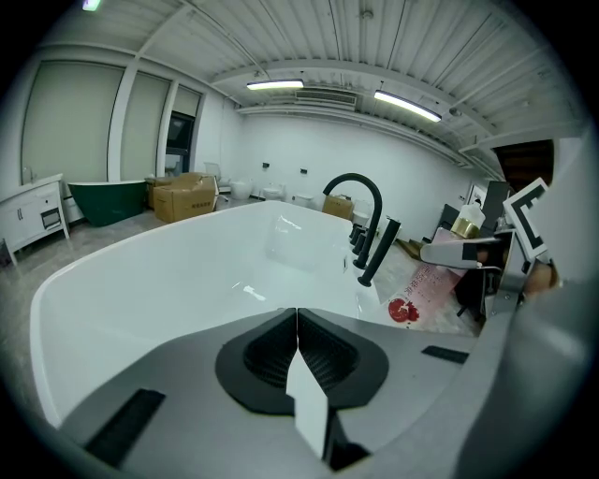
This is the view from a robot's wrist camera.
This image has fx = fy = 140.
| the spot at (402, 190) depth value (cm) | 291.3 |
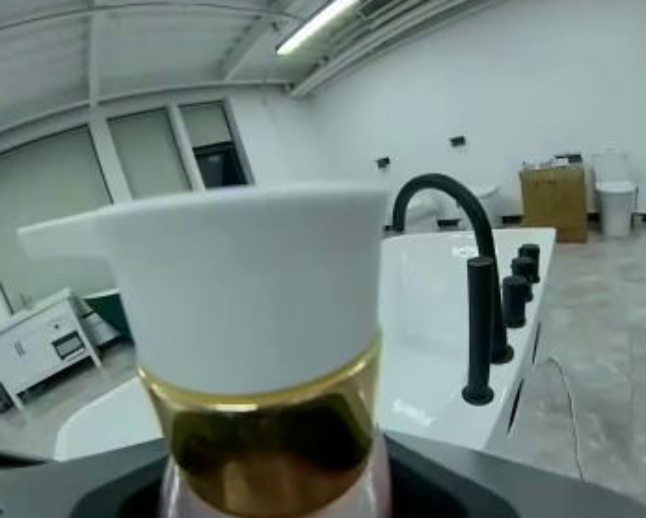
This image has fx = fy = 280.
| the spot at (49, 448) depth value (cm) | 107.4 |
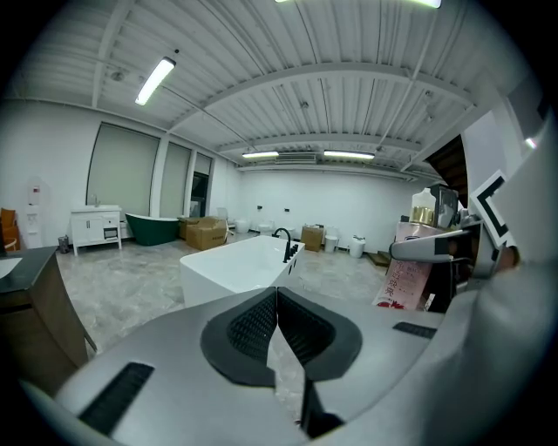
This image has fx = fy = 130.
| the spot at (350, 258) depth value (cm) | 331.6 |
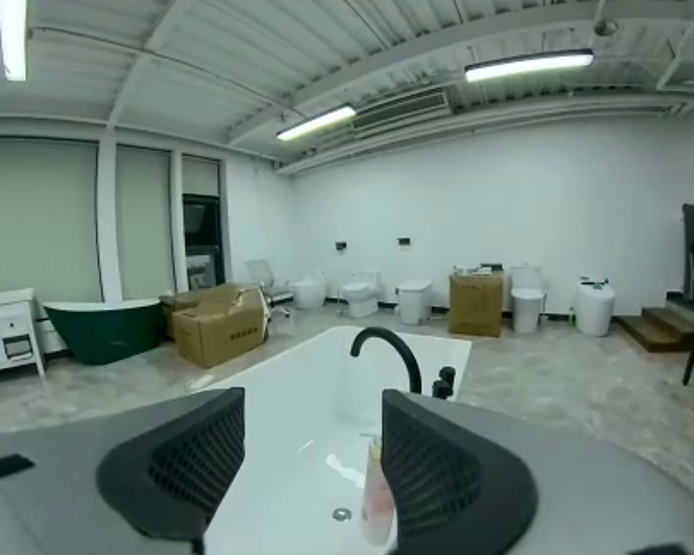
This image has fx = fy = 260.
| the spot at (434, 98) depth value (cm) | 264.7 |
